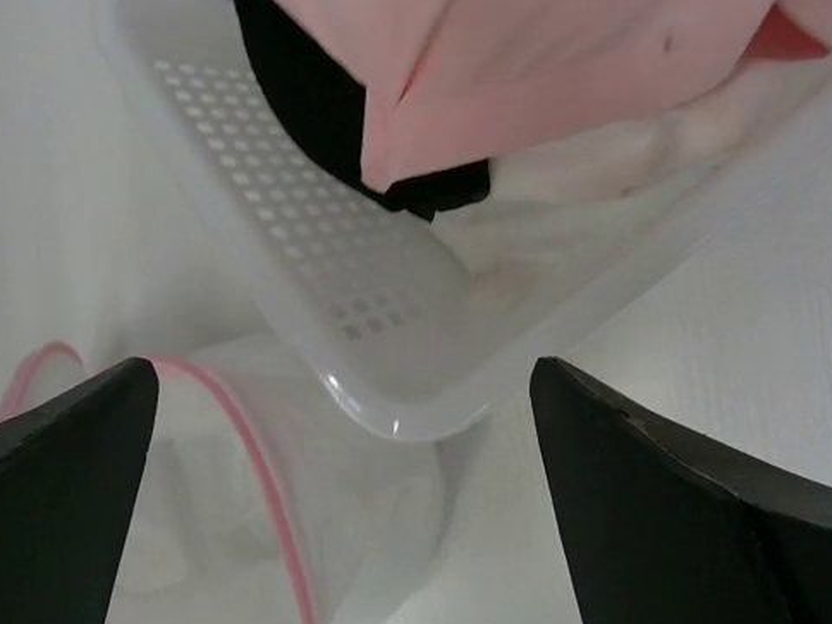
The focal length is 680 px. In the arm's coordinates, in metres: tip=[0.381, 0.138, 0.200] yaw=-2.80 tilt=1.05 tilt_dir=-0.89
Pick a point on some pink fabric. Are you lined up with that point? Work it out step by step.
Pink fabric: pixel (514, 6)
Going straight down, the gripper lands at: (471, 359)
Error right in the image: about 0.032 m
Error up in the image: about 0.090 m
Image right, in the arm's axes = (cos(yaw), sin(yaw)) = (cos(-2.80), sin(-2.80)) = (-0.942, -0.335)
Image up, in the arm's axes = (-sin(yaw), cos(yaw)) = (0.335, -0.942)
Move = error right * image right + error up * image up = 0.032 * (-0.942, -0.335) + 0.090 * (0.335, -0.942) = (0.000, -0.096) m
New position = tip + move = (0.381, 0.138) + (0.000, -0.096) = (0.381, 0.042) m
Distance to move = sqrt(0.000^2 + (-0.096)^2) = 0.096 m
Lined up (within 0.02 m)? 0.096 >= 0.02, so no
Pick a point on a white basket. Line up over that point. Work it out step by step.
White basket: pixel (353, 281)
Going straight down, the gripper lands at: (471, 359)
Error right in the image: about -0.060 m
Error up in the image: about 0.030 m
Image right, in the arm's axes = (cos(yaw), sin(yaw)) = (cos(-2.80), sin(-2.80)) = (-0.942, -0.335)
Image up, in the arm's axes = (-sin(yaw), cos(yaw)) = (0.335, -0.942)
Move = error right * image right + error up * image up = -0.060 * (-0.942, -0.335) + 0.030 * (0.335, -0.942) = (0.067, -0.008) m
New position = tip + move = (0.381, 0.138) + (0.067, -0.008) = (0.448, 0.130) m
Distance to move = sqrt(0.067^2 + (-0.008)^2) = 0.067 m
Lined up before moving (within 0.02 m)? 0.067 >= 0.02, so no
